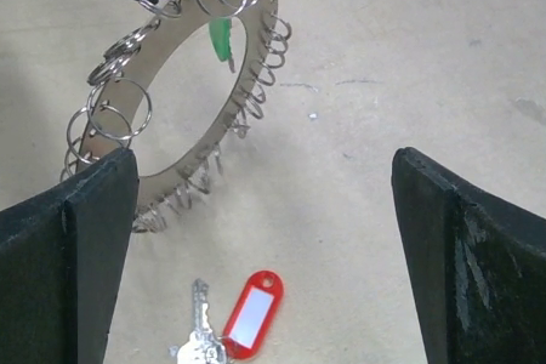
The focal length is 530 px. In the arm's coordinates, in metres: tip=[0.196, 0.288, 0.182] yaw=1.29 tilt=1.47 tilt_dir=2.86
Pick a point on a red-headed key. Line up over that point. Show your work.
Red-headed key: pixel (259, 301)
Where the gripper would land: (266, 296)
Error right in the picture: about -0.005 m
Error up in the picture: about -0.002 m
Picture right, in the arm's axes = (cos(yaw), sin(yaw)) = (cos(1.29), sin(1.29)) = (0.277, 0.961)
Picture up, in the arm's axes = (-sin(yaw), cos(yaw)) = (-0.961, 0.277)
Move = error right * picture right + error up * picture up = -0.005 * (0.277, 0.961) + (-0.002) * (-0.961, 0.277) = (0.001, -0.005) m
New position = tip + move = (0.196, 0.288) + (0.001, -0.005) = (0.197, 0.283) m
Length of the move = sqrt(0.001^2 + (-0.005)^2) = 0.005 m
Lined up to begin with (within 0.02 m)? 0.005 < 0.02, so yes
